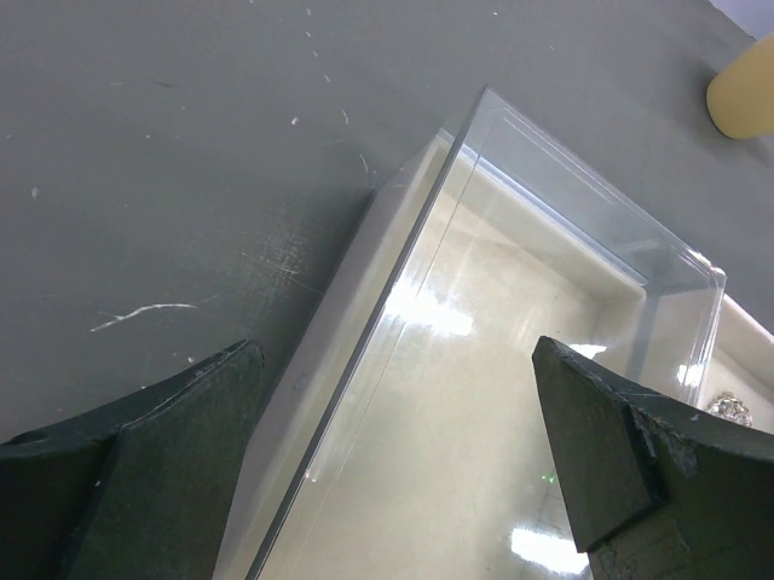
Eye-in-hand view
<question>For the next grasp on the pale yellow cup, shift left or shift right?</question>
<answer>right</answer>
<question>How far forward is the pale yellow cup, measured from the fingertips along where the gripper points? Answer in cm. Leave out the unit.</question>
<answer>28.7</answer>
